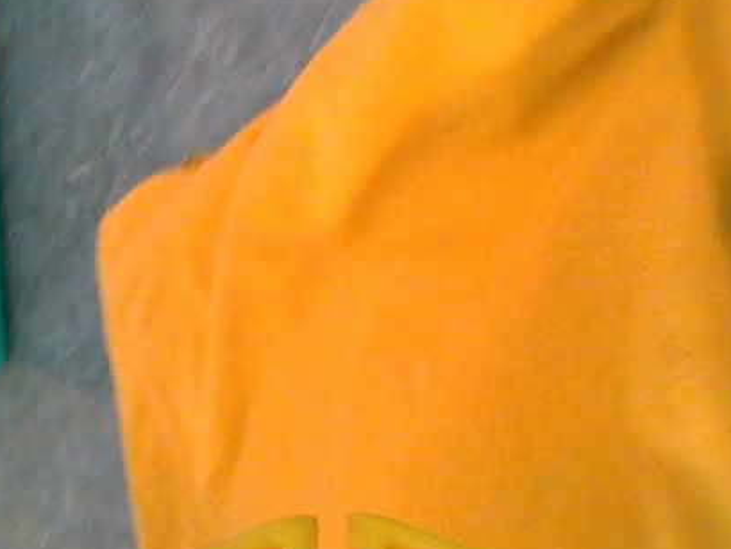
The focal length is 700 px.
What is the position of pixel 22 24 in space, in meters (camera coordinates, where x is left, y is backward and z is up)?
(0.204, -0.405, 0.149)

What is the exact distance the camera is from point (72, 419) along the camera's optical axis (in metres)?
0.389

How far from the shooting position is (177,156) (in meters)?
0.304

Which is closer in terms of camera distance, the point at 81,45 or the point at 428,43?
the point at 428,43

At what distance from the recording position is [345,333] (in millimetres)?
210

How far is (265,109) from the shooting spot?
0.866 ft

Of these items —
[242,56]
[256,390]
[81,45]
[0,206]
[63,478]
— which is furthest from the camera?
[0,206]

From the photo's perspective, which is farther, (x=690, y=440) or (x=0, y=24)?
(x=0, y=24)

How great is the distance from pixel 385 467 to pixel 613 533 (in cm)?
6.7

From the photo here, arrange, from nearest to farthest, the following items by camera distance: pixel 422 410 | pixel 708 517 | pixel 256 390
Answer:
pixel 708 517 < pixel 422 410 < pixel 256 390

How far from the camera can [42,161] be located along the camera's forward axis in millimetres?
396

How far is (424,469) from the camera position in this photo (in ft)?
0.649

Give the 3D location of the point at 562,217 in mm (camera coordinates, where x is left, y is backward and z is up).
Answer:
(-47, -169, 14)

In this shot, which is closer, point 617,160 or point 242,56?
point 617,160

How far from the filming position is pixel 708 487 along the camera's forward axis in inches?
5.93

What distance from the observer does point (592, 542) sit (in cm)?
16.7

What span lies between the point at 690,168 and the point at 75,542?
1.258 ft

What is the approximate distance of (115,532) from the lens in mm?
361

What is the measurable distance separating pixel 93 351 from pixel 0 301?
117 millimetres

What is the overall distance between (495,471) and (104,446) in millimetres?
253

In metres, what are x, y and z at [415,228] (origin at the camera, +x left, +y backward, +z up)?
(-0.013, -0.190, 0.012)

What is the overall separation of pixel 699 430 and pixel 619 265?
0.128 feet

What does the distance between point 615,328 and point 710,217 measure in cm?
3.2
